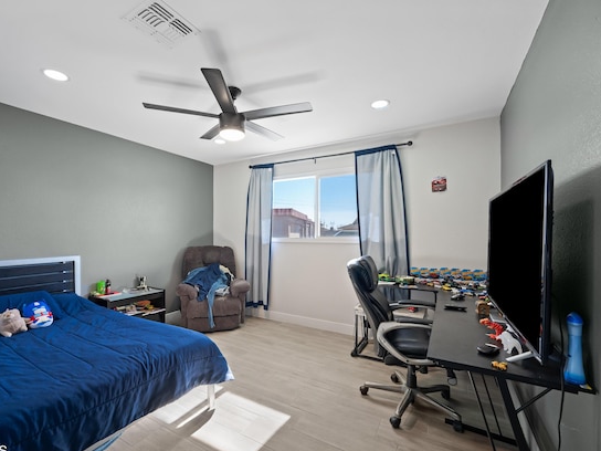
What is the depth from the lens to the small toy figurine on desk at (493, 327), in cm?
161.8
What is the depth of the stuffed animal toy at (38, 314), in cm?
242.2
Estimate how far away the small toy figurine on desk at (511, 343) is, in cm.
136.5
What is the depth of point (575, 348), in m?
1.089
